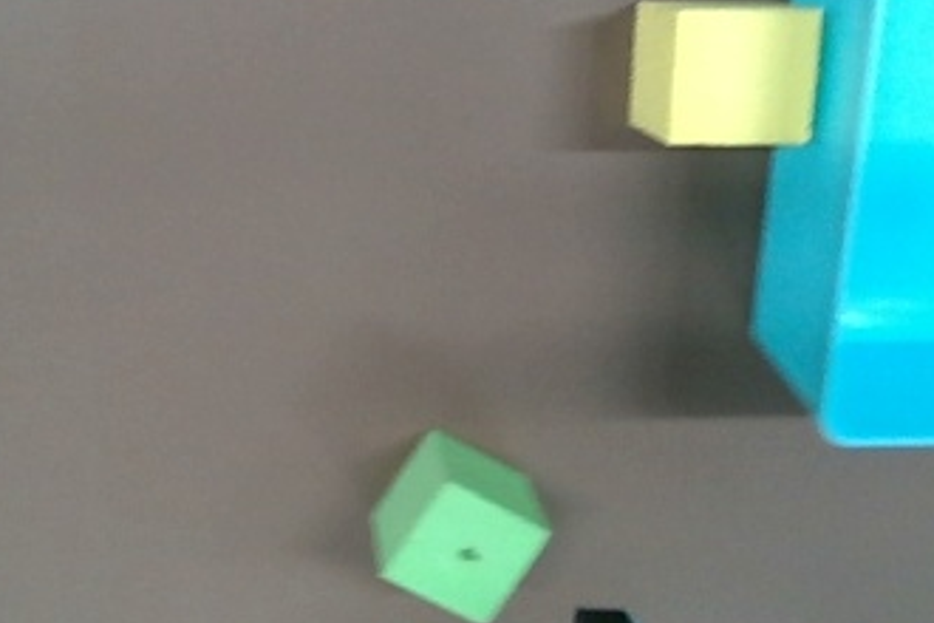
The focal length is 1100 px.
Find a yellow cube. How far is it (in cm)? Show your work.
Position in the image: (725, 72)
Endpoints: (633, 72), (817, 77)
Apparent size = √((817 - 633)² + (77 - 72)²) = 184 px
Actual size ≈ 8.0 cm
Depth = focal length · actual size / apparent size = 1100 · 8.0 / 184 = 47.8 cm
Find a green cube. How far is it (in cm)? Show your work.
Position in the image: (459, 525)
Endpoints: (419, 594), (498, 463)
Apparent size = √((498 - 419)² + (594 - 463)²) = 153 px
Actual size ≈ 7.8 cm
Depth = focal length · actual size / apparent size = 1100 · 7.8 / 153 = 56.1 cm
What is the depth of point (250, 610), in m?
0.604
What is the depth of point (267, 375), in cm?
56.9
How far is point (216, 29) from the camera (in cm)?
52.3
